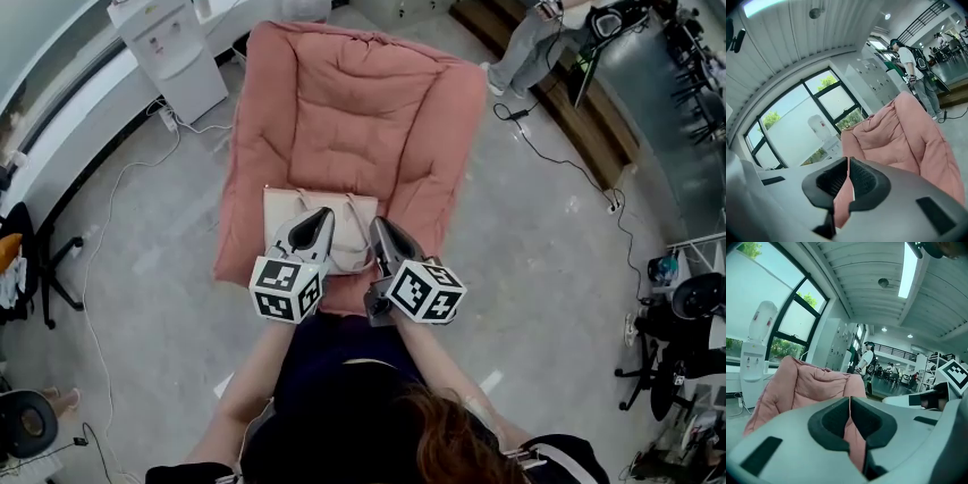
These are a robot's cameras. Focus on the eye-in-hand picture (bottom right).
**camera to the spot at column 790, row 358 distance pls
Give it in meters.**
0.449 m, roughly.

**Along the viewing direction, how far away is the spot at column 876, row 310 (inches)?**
Roughly 85.8 in from the viewpoint.

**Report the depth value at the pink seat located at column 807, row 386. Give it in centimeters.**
Roughly 44.3 cm from the viewpoint.

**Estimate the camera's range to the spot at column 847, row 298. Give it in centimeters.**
It's 200.9 cm away.

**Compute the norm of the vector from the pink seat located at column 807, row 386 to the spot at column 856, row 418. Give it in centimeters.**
Around 45.7 cm.

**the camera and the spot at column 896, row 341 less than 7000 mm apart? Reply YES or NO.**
YES

